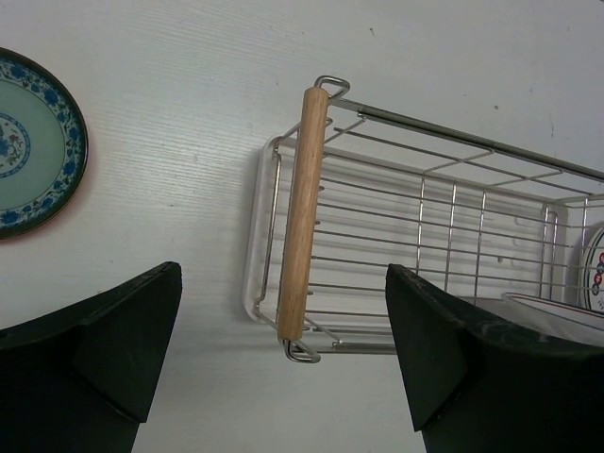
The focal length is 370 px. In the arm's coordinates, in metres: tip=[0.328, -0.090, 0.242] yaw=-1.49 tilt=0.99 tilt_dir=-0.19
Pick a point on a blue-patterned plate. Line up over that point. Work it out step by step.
Blue-patterned plate: at (42, 127)
Spot straight below the gripper: (203, 259)
Offset right in the picture ≈ -0.136 m
Offset up in the picture ≈ 0.110 m
Picture right, in the arm's axes = (cos(yaw), sin(yaw)) = (cos(-1.49), sin(-1.49)) = (0.081, -0.997)
Picture up, in the arm's axes = (-sin(yaw), cos(yaw)) = (0.997, 0.081)
Move = offset right × picture right + offset up × picture up = -0.136 × (0.081, -0.997) + 0.110 × (0.997, 0.081) = (0.099, 0.145) m
New position = tip + move = (0.328, -0.090) + (0.099, 0.145) = (0.427, 0.055) m
Distance to move = √(0.099² + 0.145²) = 0.176 m
Lined up already (within 0.02 m)? 0.176 ≥ 0.02, so no
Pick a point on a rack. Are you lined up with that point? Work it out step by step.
Rack: at (489, 217)
Spot straight below the gripper: (203, 259)
Offset right in the picture ≈ 0.361 m
Offset up in the picture ≈ 0.052 m
Picture right, in the arm's axes = (cos(yaw), sin(yaw)) = (cos(-1.49), sin(-1.49)) = (0.081, -0.997)
Picture up, in the arm's axes = (-sin(yaw), cos(yaw)) = (0.997, 0.081)
Move = offset right × picture right + offset up × picture up = 0.361 × (0.081, -0.997) + 0.052 × (0.997, 0.081) = (0.081, -0.356) m
New position = tip + move = (0.328, -0.090) + (0.081, -0.356) = (0.409, -0.446) m
Distance to move = √(0.081² + (-0.356)²) = 0.365 m
Lined up (within 0.02 m)? 0.365 ≥ 0.02, so no
